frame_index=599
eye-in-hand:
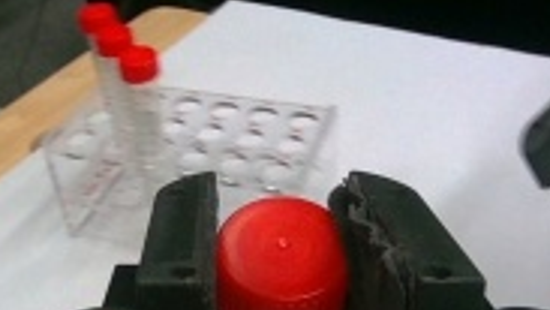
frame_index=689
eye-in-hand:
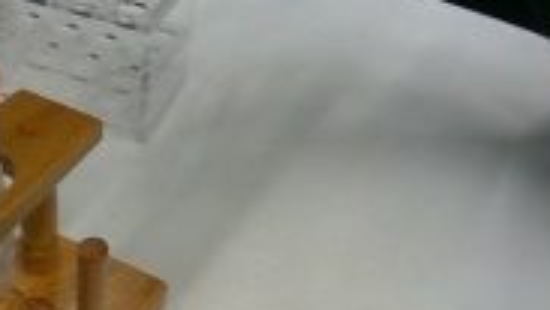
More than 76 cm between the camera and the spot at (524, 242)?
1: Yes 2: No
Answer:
2
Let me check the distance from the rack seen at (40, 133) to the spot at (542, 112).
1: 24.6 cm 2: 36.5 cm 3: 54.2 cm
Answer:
2
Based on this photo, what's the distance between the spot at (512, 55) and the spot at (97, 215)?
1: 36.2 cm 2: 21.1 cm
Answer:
1
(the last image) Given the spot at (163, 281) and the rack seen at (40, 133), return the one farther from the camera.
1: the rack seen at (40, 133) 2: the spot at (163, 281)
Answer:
2
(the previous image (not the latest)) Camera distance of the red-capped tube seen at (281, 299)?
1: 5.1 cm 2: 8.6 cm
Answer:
2
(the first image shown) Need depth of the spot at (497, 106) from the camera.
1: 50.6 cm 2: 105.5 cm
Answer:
1
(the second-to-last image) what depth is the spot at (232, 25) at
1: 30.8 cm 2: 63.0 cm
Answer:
2
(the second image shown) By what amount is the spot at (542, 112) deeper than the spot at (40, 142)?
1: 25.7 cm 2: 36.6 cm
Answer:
1
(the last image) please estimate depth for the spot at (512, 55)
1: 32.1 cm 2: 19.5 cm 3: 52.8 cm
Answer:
3
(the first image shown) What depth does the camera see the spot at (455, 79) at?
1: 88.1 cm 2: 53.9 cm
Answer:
2
